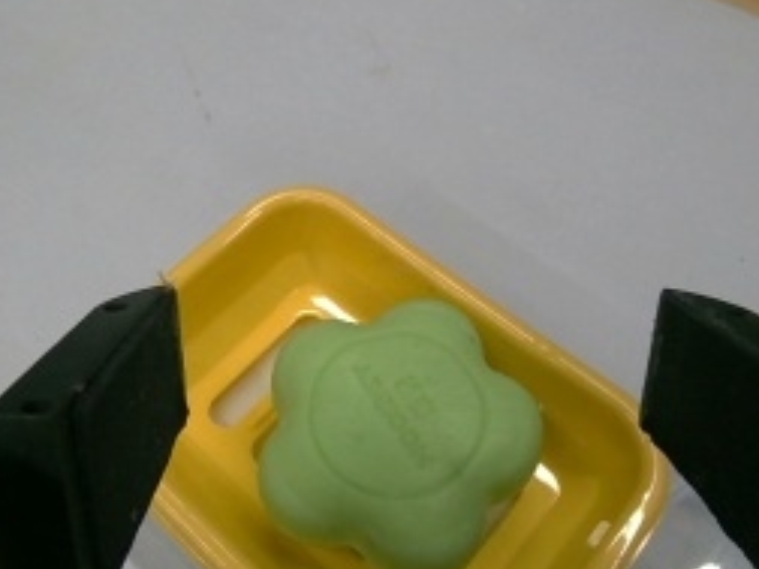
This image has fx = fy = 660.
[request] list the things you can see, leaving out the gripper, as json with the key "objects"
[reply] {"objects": ["green flower-shaped soap", "yellow soap dish", "pale grey surface"]}
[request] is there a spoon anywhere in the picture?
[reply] no, there's no spoon in view.
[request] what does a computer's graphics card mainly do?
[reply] renders images for the display
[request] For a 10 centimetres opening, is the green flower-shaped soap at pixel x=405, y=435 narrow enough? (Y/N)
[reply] Y
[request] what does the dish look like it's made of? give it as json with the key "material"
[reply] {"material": "plastic"}
